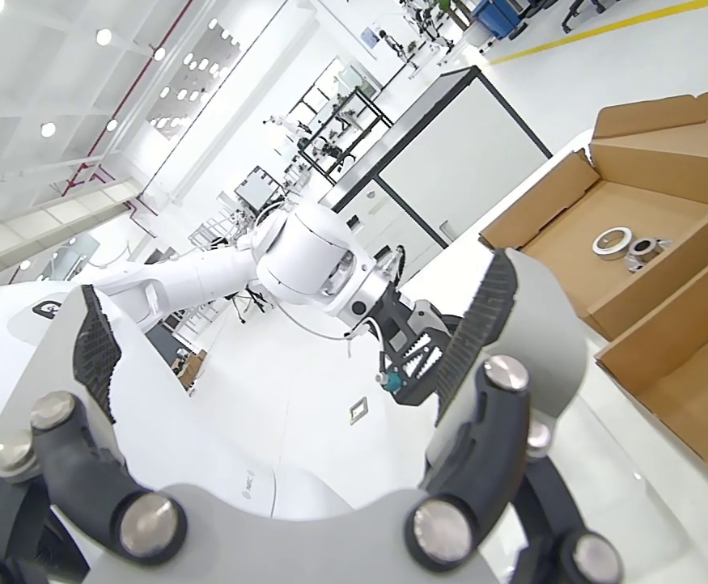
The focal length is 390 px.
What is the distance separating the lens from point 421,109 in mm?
1049

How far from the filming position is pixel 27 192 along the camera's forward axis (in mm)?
4488

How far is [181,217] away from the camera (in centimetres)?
544.7

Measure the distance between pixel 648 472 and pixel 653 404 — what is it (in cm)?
6.5

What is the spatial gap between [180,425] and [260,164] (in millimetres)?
5411

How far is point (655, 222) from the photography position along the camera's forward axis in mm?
538

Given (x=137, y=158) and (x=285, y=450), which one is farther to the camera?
(x=137, y=158)

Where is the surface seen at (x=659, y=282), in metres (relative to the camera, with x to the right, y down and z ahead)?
(0.310, -0.009, 0.424)

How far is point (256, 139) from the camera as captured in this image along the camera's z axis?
5.296 metres

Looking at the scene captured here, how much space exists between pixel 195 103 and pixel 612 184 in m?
5.891

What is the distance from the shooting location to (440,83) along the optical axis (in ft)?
3.678

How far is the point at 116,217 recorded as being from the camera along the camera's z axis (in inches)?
207.00

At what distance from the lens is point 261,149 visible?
5323mm

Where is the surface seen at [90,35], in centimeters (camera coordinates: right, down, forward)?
(-298.6, -289.0, 376.2)

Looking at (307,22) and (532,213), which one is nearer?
(532,213)

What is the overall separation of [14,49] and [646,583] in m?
5.192

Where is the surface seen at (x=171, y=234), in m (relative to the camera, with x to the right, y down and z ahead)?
(-2.780, -0.825, 5.470)

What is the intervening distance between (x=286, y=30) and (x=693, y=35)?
474.9 centimetres

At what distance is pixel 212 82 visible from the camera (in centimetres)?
516.3

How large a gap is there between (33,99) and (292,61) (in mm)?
3257

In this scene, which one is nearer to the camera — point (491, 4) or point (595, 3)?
point (595, 3)

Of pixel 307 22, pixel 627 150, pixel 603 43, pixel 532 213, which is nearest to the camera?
pixel 627 150

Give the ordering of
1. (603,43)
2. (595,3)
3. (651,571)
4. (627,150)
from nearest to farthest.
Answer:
(651,571) → (627,150) → (603,43) → (595,3)
